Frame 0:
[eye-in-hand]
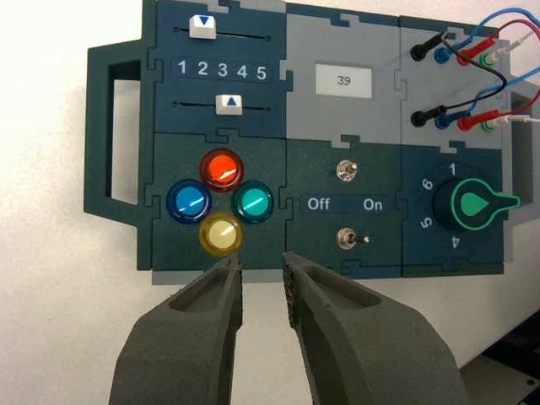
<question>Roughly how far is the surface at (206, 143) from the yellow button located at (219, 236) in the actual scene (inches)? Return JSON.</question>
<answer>{"value_in": 2.7}</answer>
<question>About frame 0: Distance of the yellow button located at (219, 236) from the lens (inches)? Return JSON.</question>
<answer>{"value_in": 10.3}</answer>
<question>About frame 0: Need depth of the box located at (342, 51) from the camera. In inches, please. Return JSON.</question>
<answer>{"value_in": 11.9}</answer>
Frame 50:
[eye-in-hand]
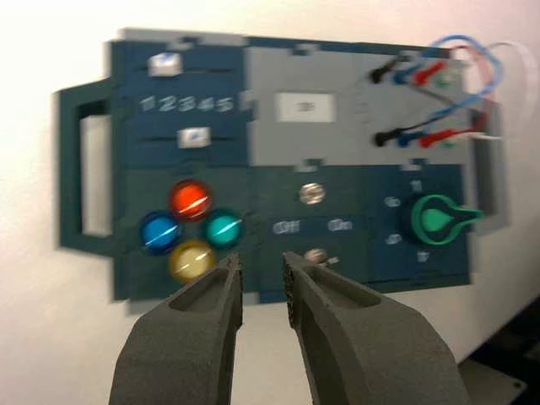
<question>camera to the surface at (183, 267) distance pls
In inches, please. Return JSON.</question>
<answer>{"value_in": 10.5}</answer>
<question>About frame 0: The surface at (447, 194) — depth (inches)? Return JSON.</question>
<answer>{"value_in": 12.0}</answer>
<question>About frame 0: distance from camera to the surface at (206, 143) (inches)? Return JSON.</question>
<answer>{"value_in": 10.6}</answer>
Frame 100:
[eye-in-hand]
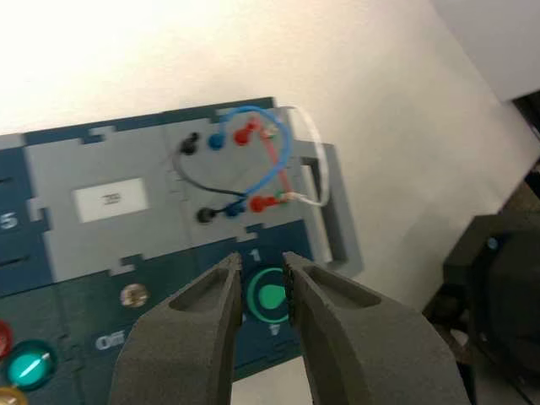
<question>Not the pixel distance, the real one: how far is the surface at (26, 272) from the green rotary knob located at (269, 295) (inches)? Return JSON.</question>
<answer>{"value_in": 6.9}</answer>
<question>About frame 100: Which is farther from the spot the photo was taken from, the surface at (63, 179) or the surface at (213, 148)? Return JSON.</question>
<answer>{"value": "surface at (213, 148)"}</answer>
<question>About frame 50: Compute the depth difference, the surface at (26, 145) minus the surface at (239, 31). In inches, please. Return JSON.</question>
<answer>{"value_in": -2.6}</answer>
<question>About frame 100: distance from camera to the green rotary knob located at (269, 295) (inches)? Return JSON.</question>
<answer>{"value_in": 11.0}</answer>
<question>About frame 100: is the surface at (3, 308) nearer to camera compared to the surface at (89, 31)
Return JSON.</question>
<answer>{"value": true}</answer>
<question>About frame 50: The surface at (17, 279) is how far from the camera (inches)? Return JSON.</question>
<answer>{"value_in": 12.3}</answer>
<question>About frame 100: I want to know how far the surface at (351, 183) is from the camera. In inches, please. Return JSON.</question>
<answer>{"value_in": 17.4}</answer>
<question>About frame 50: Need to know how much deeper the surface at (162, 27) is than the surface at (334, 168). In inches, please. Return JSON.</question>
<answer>{"value_in": 1.9}</answer>
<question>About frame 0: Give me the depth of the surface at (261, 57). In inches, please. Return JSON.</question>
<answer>{"value_in": 11.2}</answer>
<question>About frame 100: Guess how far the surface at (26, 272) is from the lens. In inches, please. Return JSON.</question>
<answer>{"value_in": 9.4}</answer>
